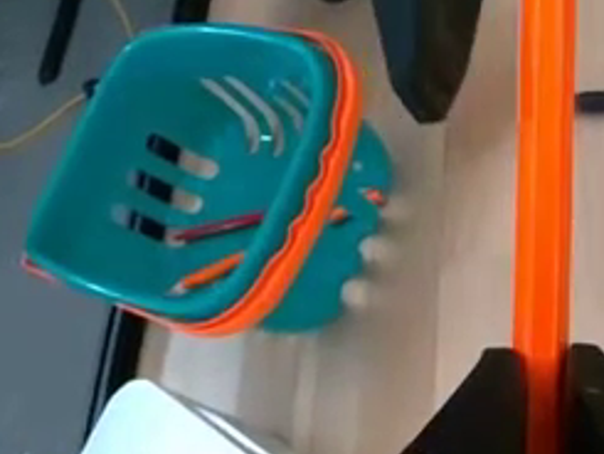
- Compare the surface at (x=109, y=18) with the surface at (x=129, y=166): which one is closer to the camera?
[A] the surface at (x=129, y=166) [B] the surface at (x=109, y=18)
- [A] the surface at (x=129, y=166)
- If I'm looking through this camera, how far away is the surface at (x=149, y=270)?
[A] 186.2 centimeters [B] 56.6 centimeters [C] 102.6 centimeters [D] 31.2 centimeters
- [B] 56.6 centimeters
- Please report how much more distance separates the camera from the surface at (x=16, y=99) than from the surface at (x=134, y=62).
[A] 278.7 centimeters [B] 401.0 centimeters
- [A] 278.7 centimeters
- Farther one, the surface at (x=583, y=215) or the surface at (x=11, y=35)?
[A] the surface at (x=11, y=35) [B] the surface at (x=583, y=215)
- [A] the surface at (x=11, y=35)
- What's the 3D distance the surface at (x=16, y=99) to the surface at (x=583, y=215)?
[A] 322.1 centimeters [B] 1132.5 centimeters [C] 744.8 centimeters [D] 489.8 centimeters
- [A] 322.1 centimeters
